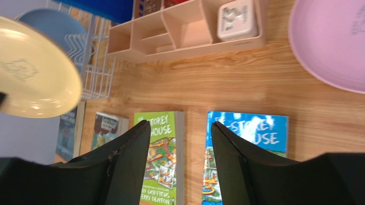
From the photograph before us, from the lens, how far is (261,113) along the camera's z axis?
304 mm

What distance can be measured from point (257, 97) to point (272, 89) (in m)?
0.026

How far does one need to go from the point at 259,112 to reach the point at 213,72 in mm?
115

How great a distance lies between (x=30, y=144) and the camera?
714 millimetres

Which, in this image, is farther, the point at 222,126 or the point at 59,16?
the point at 59,16

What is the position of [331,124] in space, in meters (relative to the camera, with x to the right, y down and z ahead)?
(0.209, 0.031, 0.252)

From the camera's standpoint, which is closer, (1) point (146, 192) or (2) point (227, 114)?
(2) point (227, 114)

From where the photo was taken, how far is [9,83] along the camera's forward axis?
1.063 feet

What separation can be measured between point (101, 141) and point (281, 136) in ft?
1.468

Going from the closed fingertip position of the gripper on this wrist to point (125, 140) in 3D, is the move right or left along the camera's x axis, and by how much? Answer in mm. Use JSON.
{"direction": "left", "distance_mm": 29}

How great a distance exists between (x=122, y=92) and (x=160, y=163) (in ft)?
0.785

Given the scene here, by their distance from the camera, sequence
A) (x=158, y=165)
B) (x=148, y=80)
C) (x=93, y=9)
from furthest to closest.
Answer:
(x=148, y=80), (x=158, y=165), (x=93, y=9)

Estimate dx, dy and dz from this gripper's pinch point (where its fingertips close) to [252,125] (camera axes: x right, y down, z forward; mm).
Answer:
(115, 20, 137)

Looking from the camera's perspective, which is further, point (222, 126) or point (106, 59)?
point (106, 59)

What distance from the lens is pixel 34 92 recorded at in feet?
1.118

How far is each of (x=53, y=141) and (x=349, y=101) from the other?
94.9 centimetres

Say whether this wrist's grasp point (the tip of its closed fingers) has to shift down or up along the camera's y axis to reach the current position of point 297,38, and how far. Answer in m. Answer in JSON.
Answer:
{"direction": "up", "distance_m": 0.106}

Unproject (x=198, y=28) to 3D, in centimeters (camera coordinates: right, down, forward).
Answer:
(3.7, -14.3, 35.8)

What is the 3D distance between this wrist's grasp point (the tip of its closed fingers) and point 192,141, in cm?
23.4

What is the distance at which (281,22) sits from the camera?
0.978 feet

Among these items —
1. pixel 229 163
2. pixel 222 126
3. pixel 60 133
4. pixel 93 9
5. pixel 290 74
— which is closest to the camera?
pixel 229 163

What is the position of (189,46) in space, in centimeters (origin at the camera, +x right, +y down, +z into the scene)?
(1.8, -11.1, 36.8)

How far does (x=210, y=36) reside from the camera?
31.6 centimetres

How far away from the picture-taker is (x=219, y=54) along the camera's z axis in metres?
0.357

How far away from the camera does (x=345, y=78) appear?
0.237 meters

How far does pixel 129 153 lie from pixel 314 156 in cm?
28.0

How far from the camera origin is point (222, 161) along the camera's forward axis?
0.106m
